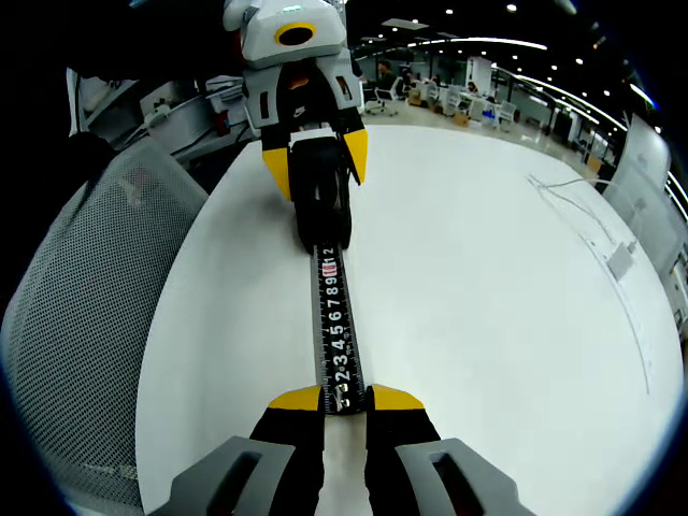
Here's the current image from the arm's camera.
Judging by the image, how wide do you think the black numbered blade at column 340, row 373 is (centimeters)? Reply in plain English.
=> Side to side, the width of the black numbered blade at column 340, row 373 is about 2.4 centimeters.
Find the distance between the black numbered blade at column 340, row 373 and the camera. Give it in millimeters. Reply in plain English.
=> Seen from the camera, the black numbered blade at column 340, row 373 lies at a depth of 120 millimeters.
